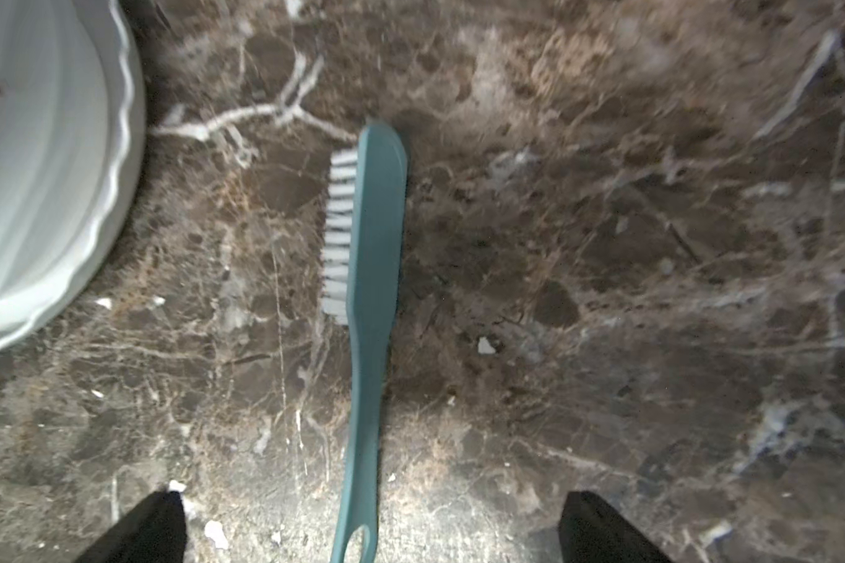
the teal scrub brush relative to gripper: Left 0.1 centimetres, up 4.3 centimetres, forward 7.7 centimetres.
